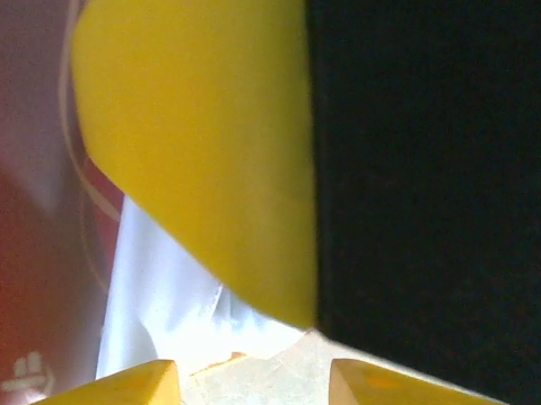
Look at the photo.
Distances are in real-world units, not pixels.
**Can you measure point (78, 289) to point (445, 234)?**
Approximately 3.1 inches.

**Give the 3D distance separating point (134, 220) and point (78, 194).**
Approximately 0.5 inches.

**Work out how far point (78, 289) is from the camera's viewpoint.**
Approximately 3.4 inches.

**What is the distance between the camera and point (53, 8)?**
Approximately 3.0 inches.

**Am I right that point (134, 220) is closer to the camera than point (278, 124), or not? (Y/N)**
N.

